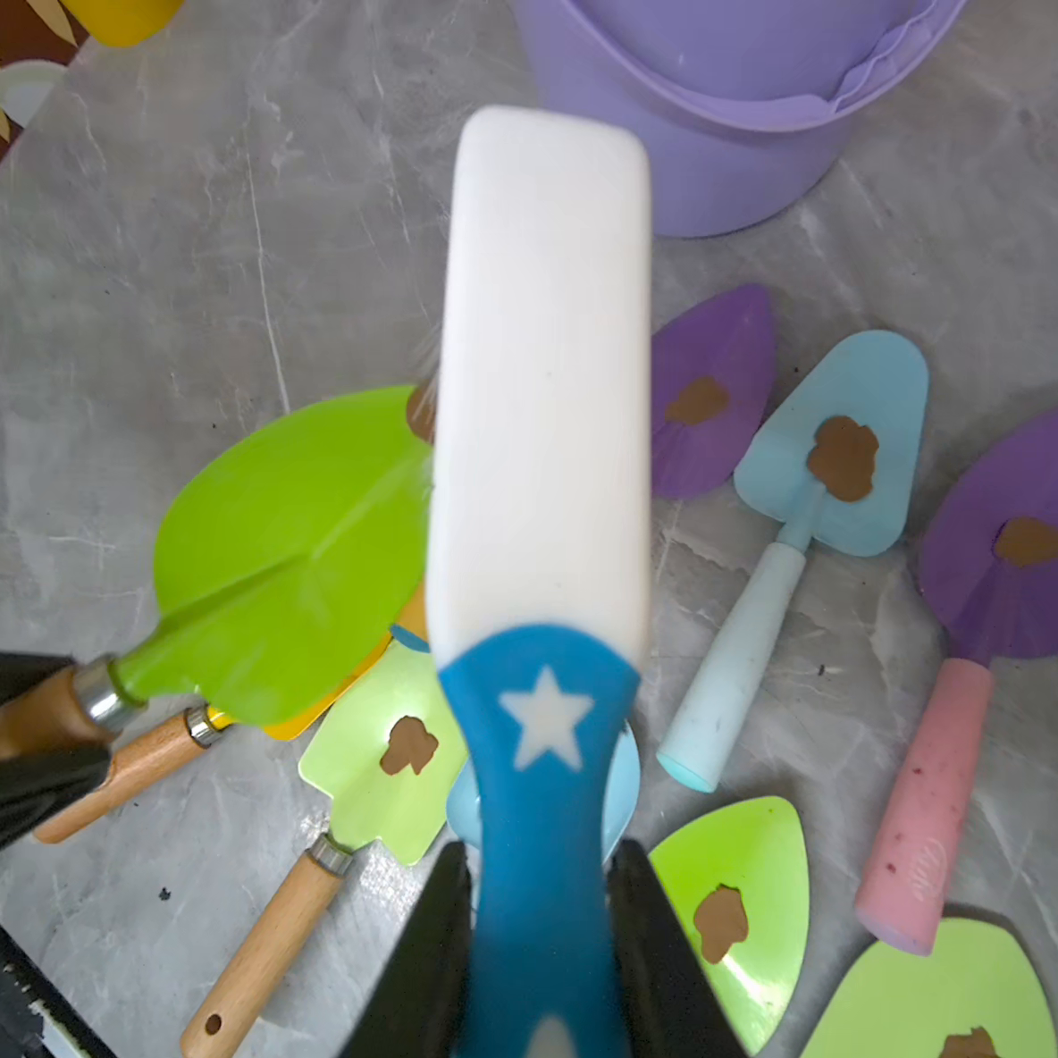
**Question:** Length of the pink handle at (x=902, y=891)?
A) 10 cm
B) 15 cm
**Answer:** A

